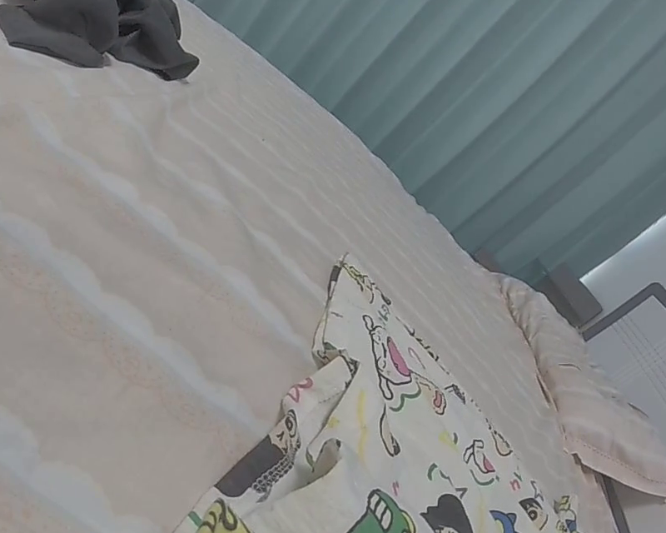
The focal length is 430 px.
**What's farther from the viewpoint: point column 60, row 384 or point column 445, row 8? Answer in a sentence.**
Point column 445, row 8 sits farther back.

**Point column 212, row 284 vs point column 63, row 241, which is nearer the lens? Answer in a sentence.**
I'd say point column 63, row 241.

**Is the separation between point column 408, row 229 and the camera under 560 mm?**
nope

